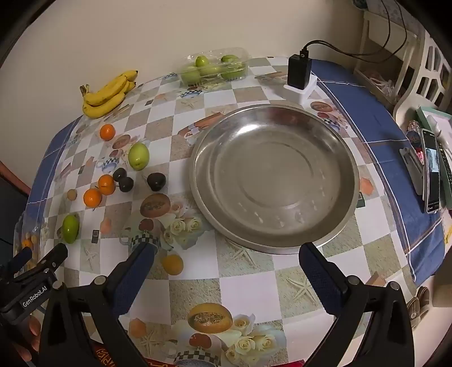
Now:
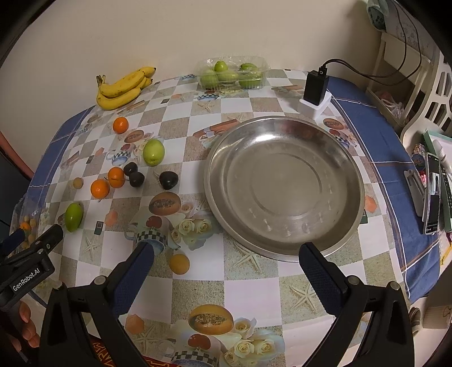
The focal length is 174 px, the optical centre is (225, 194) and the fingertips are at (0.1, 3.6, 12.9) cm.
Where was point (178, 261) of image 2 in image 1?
[171, 261]
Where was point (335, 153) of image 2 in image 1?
[324, 137]
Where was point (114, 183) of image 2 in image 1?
[105, 190]
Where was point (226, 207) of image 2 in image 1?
[215, 203]
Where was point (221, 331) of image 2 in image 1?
[220, 329]
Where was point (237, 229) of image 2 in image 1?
[227, 224]
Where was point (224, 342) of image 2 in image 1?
[224, 339]
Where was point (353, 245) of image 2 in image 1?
[351, 231]
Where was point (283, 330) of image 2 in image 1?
[283, 324]
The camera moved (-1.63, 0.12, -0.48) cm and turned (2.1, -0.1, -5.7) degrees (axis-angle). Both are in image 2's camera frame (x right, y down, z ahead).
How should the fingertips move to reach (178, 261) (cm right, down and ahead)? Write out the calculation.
In image 1: (171, 261)
Lens distortion: too large to triangulate
Depth ≈ 19.3 cm
Right of the camera ≈ -5.7 cm
Down from the camera ≈ 8.1 cm
Offset = (right, down, depth) - fingertips = (-5.7, 8.1, 19.3) - (0.1, 3.6, 12.9) = (-5.8, 4.5, 6.4) cm
Between the fingers? no
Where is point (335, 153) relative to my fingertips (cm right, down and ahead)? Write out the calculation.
In image 1: (324, 137)
Lens distortion: too large to triangulate
Depth ≈ 24.3 cm
Right of the camera ≈ 18.4 cm
Down from the camera ≈ -6.8 cm
Offset = (right, down, depth) - fingertips = (18.4, -6.8, 24.3) - (0.1, 3.6, 12.9) = (18.3, -10.4, 11.4) cm
Between the fingers? no
